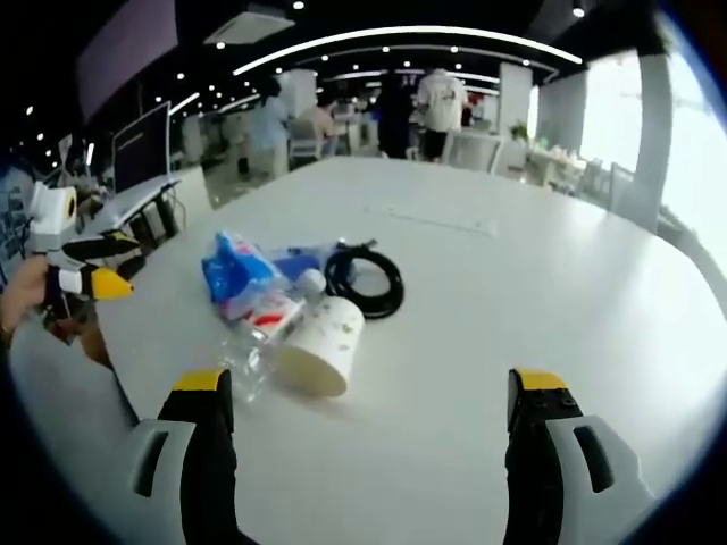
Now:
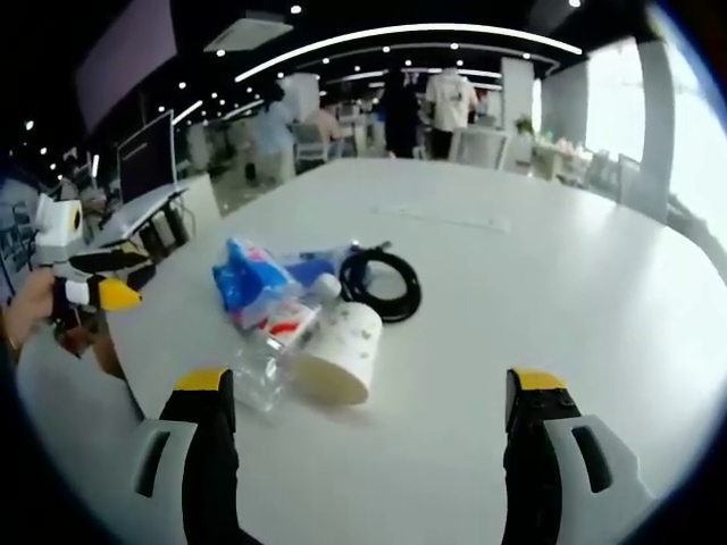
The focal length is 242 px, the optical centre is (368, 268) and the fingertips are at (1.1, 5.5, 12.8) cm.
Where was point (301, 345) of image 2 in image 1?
[284, 336]
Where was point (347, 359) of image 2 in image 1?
[327, 351]
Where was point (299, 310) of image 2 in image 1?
[284, 303]
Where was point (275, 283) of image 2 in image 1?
[261, 276]
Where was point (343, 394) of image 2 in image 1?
[323, 385]
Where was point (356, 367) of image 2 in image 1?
[335, 359]
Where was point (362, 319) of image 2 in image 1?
[344, 313]
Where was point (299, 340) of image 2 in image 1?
[282, 331]
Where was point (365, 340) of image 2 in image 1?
[345, 333]
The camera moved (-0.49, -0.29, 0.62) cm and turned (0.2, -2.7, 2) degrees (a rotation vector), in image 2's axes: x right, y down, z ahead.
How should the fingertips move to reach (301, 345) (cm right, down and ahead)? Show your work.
Match in image 1: (284, 336)
Lens distortion: small
With the camera's turn undone = (284, 336) rotated by (-0.2, 2.7, -2) degrees = (299, 339)
Parallax in y = 339 - 345 = -6 px, too small to triangulate
Estimated depth ≈ 21.2 cm
Right of the camera ≈ -6.2 cm
Down from the camera ≈ 7.2 cm
From the fingertips = (right, down, depth) - fingertips = (-6.2, 7.2, 21.2) - (1.1, 5.5, 12.8) = (-7.3, 1.7, 8.4) cm
If I closed now, would that point be between the fingertips? no
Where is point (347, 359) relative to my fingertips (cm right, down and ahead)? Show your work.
Match in image 1: (327, 351)
Lens distortion: small
With the camera's turn undone = (327, 351) rotated by (-0.2, 2.7, -2) degrees = (342, 353)
Parallax in y = 353 - 359 = -6 px, too small to triangulate
Estimated depth ≈ 17.3 cm
Right of the camera ≈ -1.6 cm
Down from the camera ≈ 6.9 cm
From the fingertips = (right, down, depth) - fingertips = (-1.6, 6.9, 17.3) - (1.1, 5.5, 12.8) = (-2.7, 1.4, 4.5) cm
If I closed now, would that point be between the fingertips? no
